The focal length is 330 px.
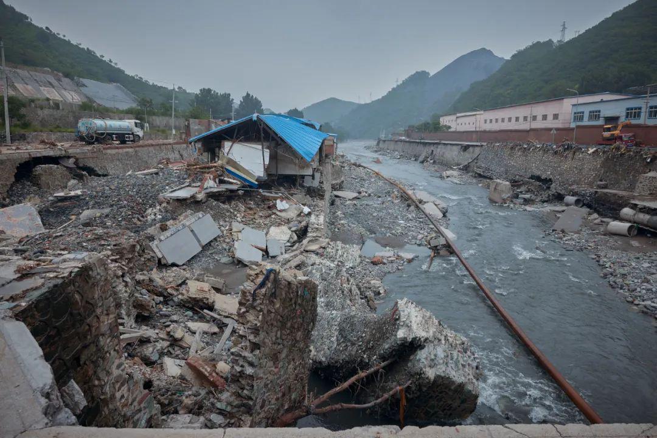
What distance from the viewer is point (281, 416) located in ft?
12.2

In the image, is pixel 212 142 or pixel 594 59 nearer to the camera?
pixel 212 142

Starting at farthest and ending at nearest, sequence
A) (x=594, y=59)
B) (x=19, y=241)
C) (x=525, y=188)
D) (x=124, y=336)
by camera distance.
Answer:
(x=594, y=59), (x=525, y=188), (x=19, y=241), (x=124, y=336)

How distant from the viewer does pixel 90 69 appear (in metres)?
55.5

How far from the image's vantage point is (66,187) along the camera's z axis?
41.2ft

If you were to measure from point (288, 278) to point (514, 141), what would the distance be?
27020 millimetres

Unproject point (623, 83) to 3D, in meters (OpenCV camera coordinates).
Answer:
(33.13, -15.25, 37.38)

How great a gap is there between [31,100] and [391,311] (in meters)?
30.4

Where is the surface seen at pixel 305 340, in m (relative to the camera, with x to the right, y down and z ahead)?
(-0.29, 1.54, 4.21)

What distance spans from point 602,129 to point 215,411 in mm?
23115

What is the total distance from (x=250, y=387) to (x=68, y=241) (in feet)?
15.6

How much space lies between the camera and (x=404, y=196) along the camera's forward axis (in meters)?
18.1

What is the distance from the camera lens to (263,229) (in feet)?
30.9

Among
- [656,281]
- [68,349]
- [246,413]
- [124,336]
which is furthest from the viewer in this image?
[656,281]

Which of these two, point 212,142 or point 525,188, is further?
point 525,188

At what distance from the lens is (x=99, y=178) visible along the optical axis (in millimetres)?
12531

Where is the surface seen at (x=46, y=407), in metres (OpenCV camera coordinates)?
(-1.51, 1.01, 1.79)

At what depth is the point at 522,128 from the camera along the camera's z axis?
1432 inches

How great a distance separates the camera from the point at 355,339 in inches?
197

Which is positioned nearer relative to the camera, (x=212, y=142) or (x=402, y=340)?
(x=402, y=340)

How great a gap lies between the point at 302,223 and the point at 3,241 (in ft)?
20.8

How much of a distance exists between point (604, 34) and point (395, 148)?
39.1 meters

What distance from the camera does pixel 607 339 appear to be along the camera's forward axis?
6895 mm
